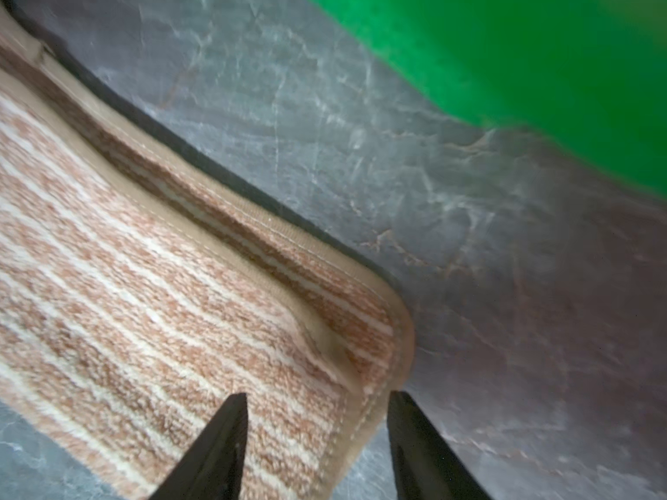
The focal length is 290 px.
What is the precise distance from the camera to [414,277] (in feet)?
0.42

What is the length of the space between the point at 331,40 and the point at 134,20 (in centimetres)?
8.6

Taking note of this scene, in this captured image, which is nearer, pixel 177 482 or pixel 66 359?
pixel 177 482

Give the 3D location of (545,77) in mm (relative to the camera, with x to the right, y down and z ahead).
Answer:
(83, -64, 121)

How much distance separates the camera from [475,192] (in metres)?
0.12

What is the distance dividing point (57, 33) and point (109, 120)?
4.3 centimetres

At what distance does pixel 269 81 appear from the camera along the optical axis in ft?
0.40

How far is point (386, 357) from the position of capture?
129 millimetres

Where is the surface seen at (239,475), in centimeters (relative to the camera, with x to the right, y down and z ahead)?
(-2.9, 6.3, 8.7)

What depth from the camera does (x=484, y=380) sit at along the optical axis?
13.0 cm

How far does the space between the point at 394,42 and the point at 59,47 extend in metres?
0.15

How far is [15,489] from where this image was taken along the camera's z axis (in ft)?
0.44

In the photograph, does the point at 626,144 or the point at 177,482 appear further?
the point at 626,144

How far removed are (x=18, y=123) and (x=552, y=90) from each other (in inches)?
9.00

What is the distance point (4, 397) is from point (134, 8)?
179mm

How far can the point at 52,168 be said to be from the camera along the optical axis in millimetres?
122

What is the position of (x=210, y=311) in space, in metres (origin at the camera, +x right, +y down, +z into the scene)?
(-0.055, 0.025, 0.127)

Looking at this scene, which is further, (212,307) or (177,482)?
(212,307)

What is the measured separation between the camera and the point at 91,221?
0.406 feet

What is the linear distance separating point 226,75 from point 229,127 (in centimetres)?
2.0

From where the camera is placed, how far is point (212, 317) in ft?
0.42
